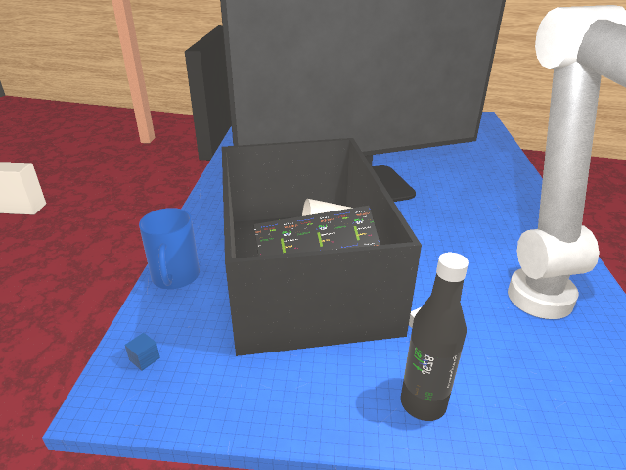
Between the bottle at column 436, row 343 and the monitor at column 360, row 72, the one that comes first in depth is the bottle.
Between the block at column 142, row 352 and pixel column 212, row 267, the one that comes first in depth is the block at column 142, row 352.
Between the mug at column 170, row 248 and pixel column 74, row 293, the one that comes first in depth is the mug at column 170, row 248.
